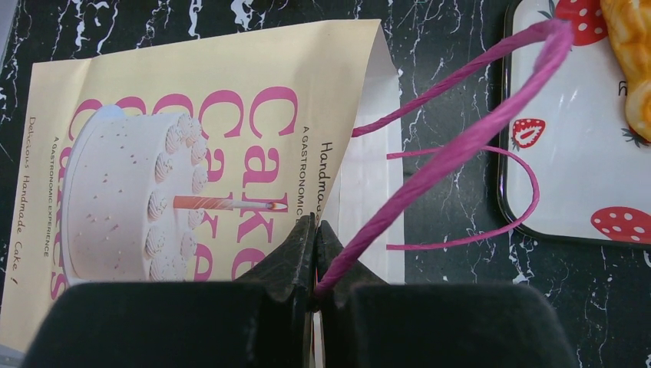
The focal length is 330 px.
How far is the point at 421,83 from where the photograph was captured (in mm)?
350

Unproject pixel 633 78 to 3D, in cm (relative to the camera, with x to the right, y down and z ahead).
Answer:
(31.6, -10.9, 33.0)

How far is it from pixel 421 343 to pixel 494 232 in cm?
34.1

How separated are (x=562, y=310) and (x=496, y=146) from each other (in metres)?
0.175

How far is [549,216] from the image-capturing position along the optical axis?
329mm

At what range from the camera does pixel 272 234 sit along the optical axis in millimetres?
150

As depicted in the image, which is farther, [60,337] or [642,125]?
[642,125]

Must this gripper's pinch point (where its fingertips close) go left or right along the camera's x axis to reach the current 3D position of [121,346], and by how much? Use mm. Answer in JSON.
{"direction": "left", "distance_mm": 17}

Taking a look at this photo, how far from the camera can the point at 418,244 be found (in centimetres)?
33.2

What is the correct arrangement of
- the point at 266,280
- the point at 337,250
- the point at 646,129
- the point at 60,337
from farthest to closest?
the point at 646,129 > the point at 337,250 > the point at 266,280 > the point at 60,337

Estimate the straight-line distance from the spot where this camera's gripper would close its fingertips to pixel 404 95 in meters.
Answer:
0.248

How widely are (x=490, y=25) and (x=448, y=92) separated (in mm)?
89

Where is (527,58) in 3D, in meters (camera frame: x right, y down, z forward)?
(0.219, -0.136, 0.346)

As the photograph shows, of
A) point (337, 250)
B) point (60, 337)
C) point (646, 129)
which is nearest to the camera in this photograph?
point (60, 337)

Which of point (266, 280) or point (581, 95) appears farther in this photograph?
point (581, 95)

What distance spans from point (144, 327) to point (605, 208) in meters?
0.425

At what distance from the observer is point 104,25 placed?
36.7cm

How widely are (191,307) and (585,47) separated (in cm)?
45.7

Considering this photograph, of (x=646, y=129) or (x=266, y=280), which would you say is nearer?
(x=266, y=280)

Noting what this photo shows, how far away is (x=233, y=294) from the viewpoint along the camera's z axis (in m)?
0.040

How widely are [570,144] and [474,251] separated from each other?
148mm

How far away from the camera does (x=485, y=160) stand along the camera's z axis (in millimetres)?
340

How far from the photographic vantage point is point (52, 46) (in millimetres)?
366

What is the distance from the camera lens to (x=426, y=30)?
1.168 ft

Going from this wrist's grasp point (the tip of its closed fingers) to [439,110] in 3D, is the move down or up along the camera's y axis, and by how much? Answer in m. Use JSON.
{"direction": "up", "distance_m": 0.100}

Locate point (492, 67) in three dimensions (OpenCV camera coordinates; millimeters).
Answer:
(183, -127, 348)

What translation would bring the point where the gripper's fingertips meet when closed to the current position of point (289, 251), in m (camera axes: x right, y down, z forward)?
(-0.007, 0.001, -0.044)
